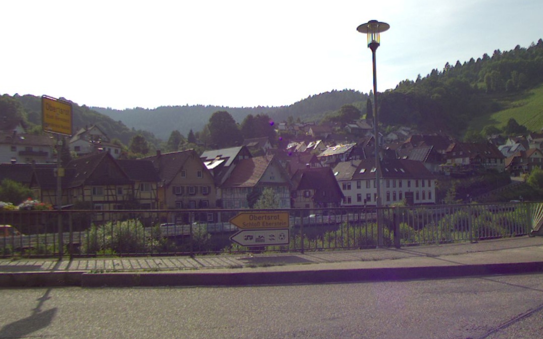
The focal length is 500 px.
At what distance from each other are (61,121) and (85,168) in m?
62.7

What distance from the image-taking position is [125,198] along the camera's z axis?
69.3 meters

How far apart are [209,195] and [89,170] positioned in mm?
19186

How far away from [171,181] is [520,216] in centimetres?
6686

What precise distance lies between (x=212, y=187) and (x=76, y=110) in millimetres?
70381

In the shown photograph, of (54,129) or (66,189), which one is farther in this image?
(66,189)

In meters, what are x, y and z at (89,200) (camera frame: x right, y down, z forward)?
(-23.25, 3.81, 66.34)

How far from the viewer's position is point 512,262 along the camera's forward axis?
854 cm

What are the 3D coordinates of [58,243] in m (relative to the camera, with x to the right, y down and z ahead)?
(-20.18, 6.82, 49.25)

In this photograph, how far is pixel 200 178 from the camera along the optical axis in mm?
79028

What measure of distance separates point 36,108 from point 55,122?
16.0 inches

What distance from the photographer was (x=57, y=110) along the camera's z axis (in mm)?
9950

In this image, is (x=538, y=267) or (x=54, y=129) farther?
(x=54, y=129)

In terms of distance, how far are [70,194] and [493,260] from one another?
6762 centimetres

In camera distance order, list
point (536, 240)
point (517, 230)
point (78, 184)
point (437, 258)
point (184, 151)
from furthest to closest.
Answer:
point (184, 151) > point (78, 184) > point (517, 230) > point (536, 240) > point (437, 258)

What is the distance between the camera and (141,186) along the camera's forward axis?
234ft

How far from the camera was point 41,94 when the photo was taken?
943 centimetres

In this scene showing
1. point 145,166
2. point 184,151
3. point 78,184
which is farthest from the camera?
point 184,151

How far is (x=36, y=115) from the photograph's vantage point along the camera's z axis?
9568mm

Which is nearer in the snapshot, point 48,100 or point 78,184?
point 48,100

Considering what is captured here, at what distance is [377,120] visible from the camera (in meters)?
11.4

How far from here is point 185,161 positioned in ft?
253

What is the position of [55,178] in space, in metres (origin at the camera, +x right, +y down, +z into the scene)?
(-28.72, 1.25, 69.41)
